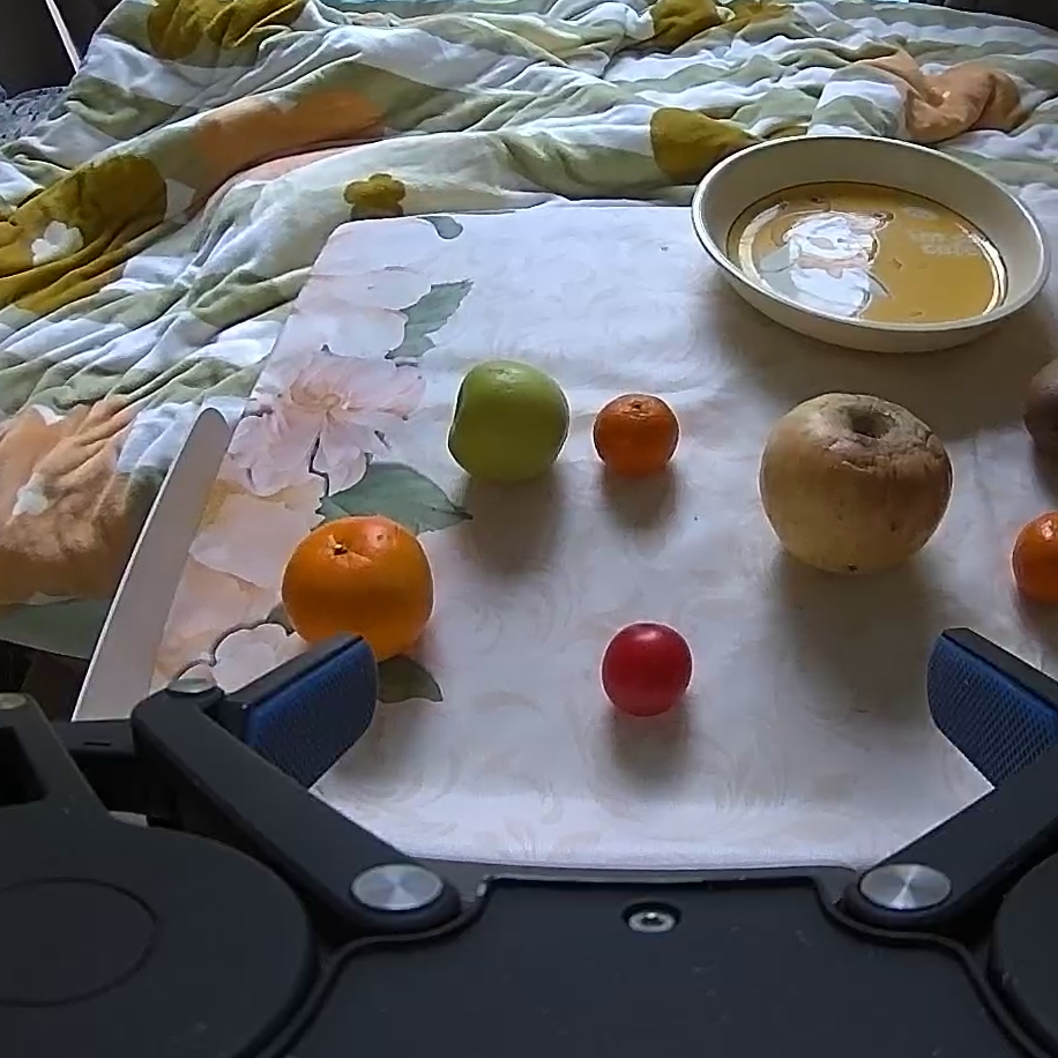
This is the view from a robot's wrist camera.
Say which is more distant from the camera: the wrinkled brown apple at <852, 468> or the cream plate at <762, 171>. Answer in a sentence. Of the wrinkled brown apple at <852, 468> and the cream plate at <762, 171>, the more distant from the viewpoint is the cream plate.
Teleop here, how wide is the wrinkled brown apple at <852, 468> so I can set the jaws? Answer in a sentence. Measured across, the wrinkled brown apple at <852, 468> comes to 0.068 metres.
